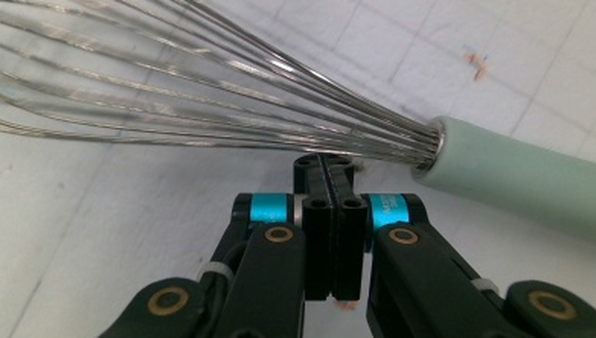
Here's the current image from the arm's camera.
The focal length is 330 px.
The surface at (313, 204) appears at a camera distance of 0.079m.
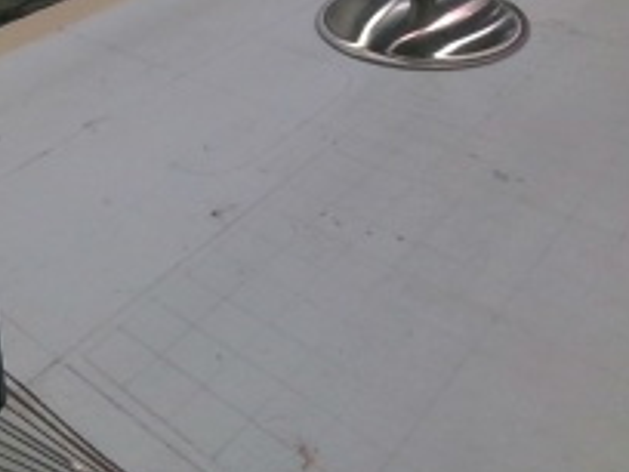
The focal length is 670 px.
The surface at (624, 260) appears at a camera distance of 0.306m.
